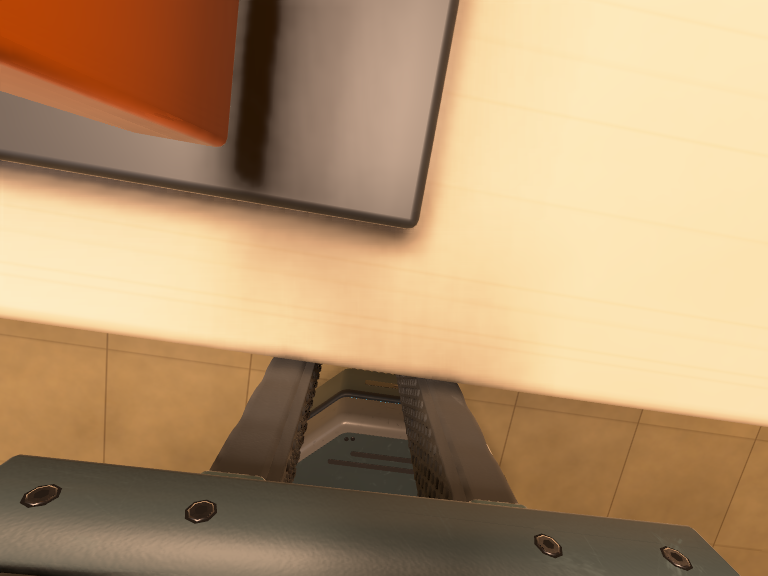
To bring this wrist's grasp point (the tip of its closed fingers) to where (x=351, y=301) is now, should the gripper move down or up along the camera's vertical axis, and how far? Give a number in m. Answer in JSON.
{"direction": "up", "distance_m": 0.027}

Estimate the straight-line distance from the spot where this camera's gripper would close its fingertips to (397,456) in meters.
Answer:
0.603

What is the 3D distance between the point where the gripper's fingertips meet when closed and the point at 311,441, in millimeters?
594

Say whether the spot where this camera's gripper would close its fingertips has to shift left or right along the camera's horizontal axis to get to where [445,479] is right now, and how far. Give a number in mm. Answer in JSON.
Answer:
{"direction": "right", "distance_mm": 27}

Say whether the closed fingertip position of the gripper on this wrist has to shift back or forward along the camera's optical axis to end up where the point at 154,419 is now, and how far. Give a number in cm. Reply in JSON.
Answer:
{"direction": "forward", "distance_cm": 77.4}

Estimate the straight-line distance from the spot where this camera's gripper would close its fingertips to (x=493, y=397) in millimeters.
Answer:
886

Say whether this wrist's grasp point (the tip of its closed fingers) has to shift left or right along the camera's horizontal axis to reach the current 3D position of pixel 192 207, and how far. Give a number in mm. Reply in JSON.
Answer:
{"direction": "left", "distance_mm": 50}

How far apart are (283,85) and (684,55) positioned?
12.3 centimetres

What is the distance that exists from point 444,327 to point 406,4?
94 mm

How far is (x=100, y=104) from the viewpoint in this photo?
4.1 centimetres

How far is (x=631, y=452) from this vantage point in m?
1.053

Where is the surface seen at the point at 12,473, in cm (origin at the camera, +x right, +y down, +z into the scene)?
(-6.0, 3.0, 6.3)

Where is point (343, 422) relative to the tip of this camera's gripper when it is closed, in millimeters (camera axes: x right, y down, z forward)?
(-63, 218, 516)

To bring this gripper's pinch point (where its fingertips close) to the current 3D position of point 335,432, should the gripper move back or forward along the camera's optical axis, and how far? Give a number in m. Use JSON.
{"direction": "forward", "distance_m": 0.516}

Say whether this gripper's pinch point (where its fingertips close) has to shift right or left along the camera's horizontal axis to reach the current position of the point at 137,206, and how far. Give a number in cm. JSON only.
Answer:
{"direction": "left", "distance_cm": 6.7}

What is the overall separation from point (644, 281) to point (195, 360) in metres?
1.000

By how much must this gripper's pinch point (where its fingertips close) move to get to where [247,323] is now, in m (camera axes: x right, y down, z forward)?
(-0.035, -0.019, -0.072)

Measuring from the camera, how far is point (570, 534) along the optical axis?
71 millimetres

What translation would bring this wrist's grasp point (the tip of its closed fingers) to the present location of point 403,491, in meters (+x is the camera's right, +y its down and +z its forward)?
(0.049, 0.360, 0.545)

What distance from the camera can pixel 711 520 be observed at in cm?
110.9
